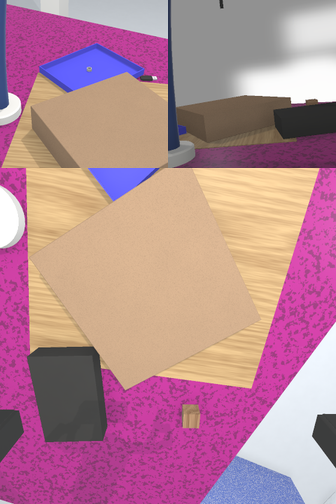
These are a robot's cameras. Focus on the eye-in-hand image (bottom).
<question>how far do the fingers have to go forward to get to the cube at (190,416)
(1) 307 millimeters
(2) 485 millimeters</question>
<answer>(1) 307 millimeters</answer>
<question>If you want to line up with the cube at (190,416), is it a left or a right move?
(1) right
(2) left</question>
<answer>(1) right</answer>
